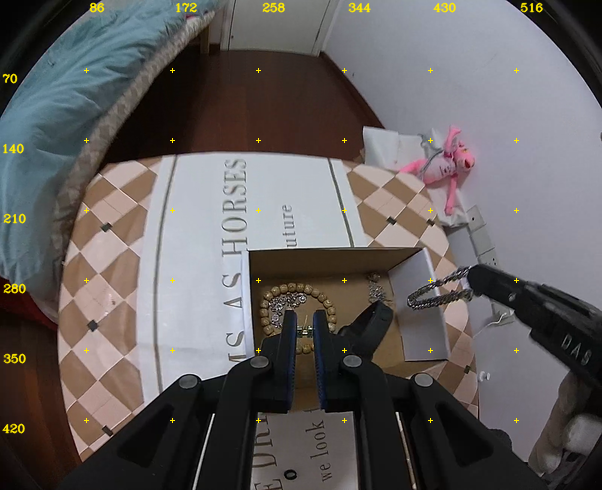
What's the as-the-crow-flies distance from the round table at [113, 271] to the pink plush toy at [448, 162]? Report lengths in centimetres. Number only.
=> 93.9
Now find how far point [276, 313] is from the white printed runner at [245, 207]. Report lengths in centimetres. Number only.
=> 12.8
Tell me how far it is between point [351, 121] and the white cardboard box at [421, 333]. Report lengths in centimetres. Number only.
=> 132.8
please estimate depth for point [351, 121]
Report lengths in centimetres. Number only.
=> 119.0
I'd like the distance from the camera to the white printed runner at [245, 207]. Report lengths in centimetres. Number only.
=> 26.5
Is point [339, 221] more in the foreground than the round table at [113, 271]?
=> no
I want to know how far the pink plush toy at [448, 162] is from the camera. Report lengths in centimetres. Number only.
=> 66.1
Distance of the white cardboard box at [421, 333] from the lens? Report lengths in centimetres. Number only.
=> 21.4
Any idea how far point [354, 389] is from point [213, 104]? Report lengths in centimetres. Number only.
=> 134.8
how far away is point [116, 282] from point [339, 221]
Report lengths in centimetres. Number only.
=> 28.0
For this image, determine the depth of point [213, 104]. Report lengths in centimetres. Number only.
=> 98.0
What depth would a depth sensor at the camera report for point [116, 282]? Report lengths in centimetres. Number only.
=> 19.1
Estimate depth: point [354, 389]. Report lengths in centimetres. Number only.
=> 6.9
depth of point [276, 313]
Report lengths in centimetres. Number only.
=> 22.3
